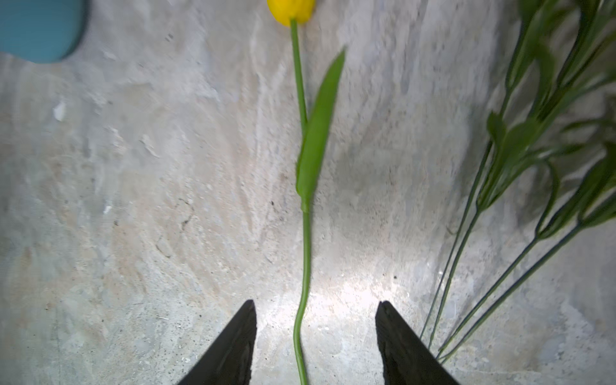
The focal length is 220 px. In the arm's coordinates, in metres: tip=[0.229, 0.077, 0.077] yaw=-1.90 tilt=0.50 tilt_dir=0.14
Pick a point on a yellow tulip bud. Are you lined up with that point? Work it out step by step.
Yellow tulip bud: at (300, 13)
Spot straight below the gripper: (337, 258)
Offset right in the image ≈ -0.026 m
Offset up in the image ≈ 0.166 m
Image right, in the arm's axes = (cos(yaw), sin(yaw)) = (cos(-1.90), sin(-1.90)) = (-0.323, -0.946)
Image up, in the arm's axes = (-sin(yaw), cos(yaw)) = (0.946, -0.323)
Move = offset right · image right + offset up · image up = -0.026 · (-0.323, -0.946) + 0.166 · (0.946, -0.323) = (0.165, -0.029) m
New position = tip + move = (0.229, 0.077) + (0.165, -0.029) = (0.394, 0.048) m
Length of the move = √(0.165² + (-0.029)²) = 0.168 m
Lined up (within 0.02 m)? 0.168 ≥ 0.02, so no
